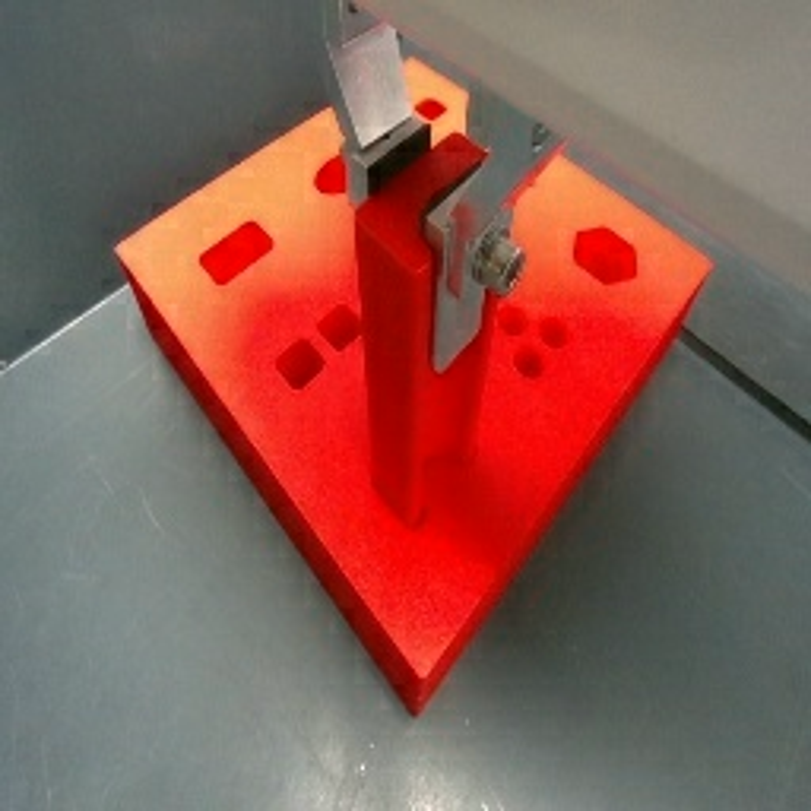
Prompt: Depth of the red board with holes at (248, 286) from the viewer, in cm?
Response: About 25.1 centimetres.

